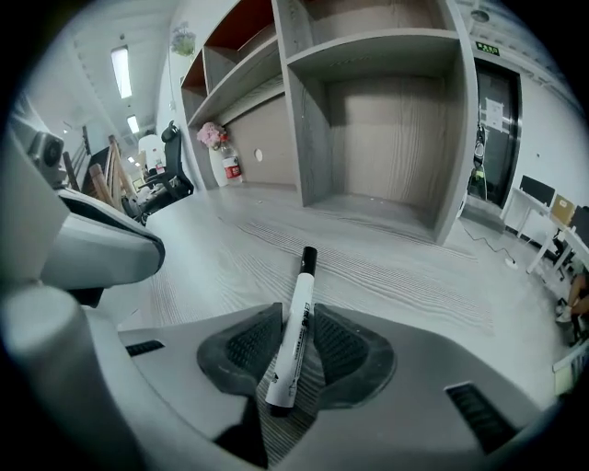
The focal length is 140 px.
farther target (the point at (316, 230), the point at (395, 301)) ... the point at (316, 230)
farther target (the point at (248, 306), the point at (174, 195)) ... the point at (174, 195)
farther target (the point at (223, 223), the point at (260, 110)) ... the point at (260, 110)
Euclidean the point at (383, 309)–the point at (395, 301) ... 1.5 centimeters
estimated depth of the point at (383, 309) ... 9.9 centimeters
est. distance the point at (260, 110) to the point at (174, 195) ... 118.4 centimeters
